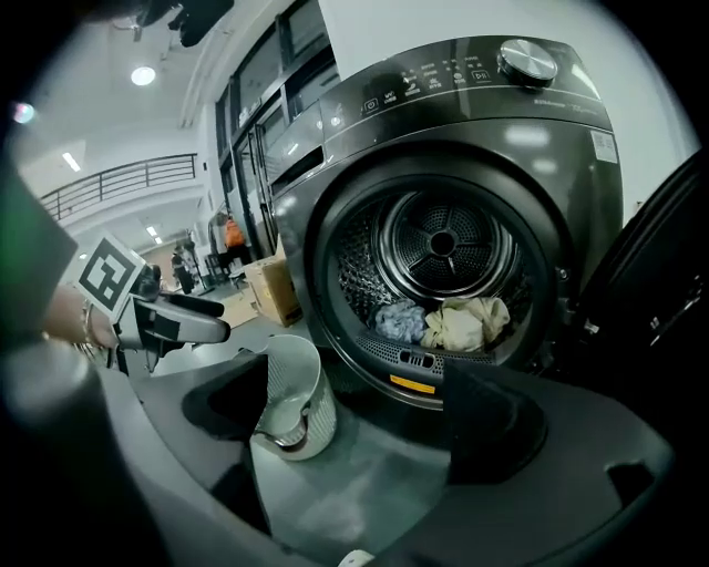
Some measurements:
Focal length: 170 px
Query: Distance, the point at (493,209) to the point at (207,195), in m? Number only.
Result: 4.846
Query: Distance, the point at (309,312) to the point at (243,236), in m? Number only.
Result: 2.843
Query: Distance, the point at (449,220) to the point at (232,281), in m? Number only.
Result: 3.638
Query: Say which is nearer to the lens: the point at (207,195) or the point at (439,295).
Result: point at (439,295)
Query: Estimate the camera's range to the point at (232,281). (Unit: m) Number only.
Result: 2.891
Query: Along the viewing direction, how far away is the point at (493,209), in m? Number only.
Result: 0.156
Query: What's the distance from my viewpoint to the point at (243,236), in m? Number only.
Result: 2.488
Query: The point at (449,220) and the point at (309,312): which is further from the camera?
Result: point at (449,220)
